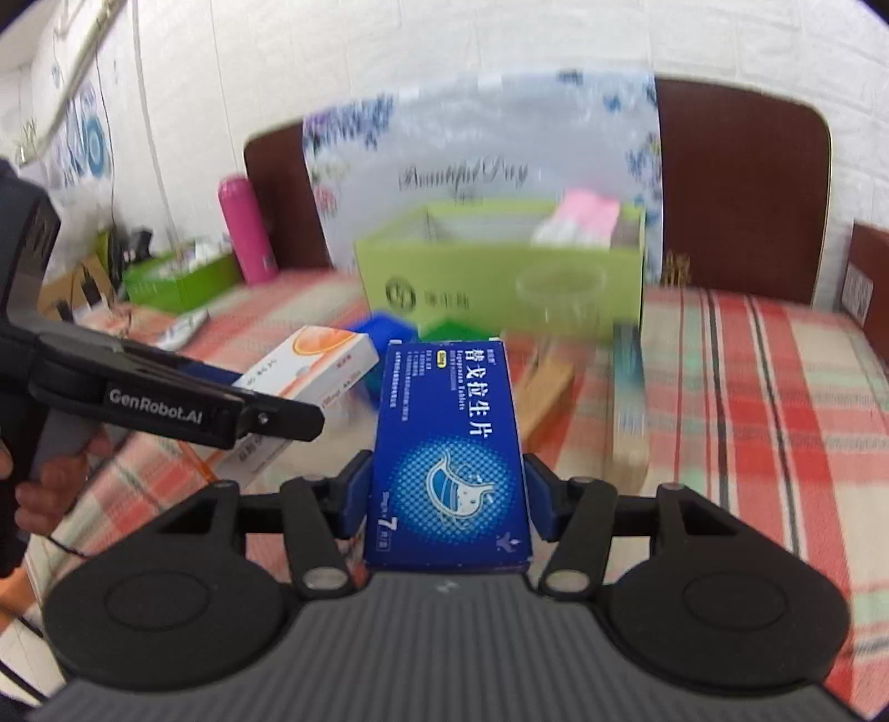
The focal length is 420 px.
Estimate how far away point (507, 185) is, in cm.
45.8
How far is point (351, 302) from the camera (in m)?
0.50
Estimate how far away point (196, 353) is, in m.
0.46
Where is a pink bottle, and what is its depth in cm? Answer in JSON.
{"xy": [239, 204], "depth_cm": 58.2}
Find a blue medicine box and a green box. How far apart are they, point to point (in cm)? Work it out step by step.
Blue medicine box: pixel (445, 505), depth: about 11.5 cm
Green box: pixel (467, 264), depth: about 35.8 cm
Difference across the image: about 12.7 cm
Depth difference = 35.8 - 11.5 = 24.3 cm
Total distance = sqrt(difference across the image^2 + depth difference^2) = sqrt(12.7^2 + 24.3^2) = 27.4 cm
